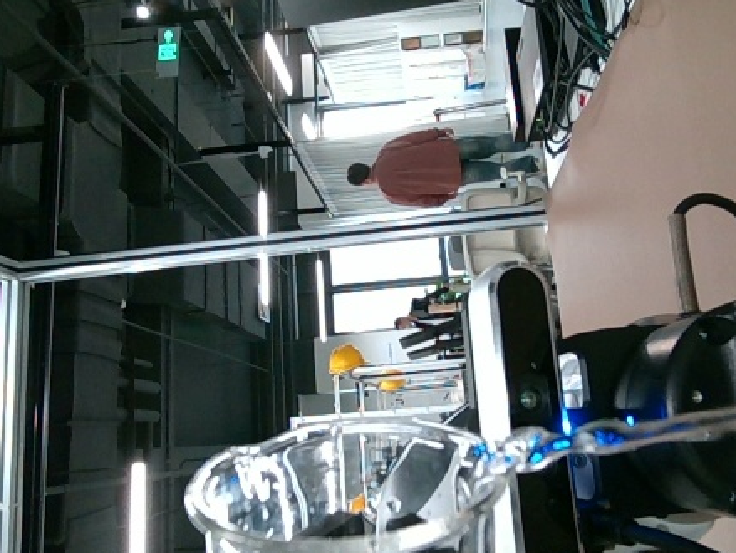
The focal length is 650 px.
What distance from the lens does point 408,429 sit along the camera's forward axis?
134 millimetres

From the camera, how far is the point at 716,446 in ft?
0.615

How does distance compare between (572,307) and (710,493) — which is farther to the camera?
(572,307)

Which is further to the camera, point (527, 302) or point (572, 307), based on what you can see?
point (572, 307)

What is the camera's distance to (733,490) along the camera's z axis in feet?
0.608

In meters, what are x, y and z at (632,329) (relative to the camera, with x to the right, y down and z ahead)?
(0.101, 0.020, 0.239)

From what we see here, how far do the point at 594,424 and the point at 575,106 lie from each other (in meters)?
0.929

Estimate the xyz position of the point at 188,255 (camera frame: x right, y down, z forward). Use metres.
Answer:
(-0.376, -0.044, 1.408)

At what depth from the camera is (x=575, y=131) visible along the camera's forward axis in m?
1.011

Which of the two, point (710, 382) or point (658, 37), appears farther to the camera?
point (658, 37)

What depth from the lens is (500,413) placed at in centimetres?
20.9

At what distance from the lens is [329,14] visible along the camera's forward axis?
41.62 inches

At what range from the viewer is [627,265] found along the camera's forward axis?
791mm

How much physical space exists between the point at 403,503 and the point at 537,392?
89 millimetres

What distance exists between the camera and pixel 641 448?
206mm

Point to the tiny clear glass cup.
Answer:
[344,550]

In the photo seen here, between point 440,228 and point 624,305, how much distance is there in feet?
1.889

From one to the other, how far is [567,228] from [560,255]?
3.79 inches
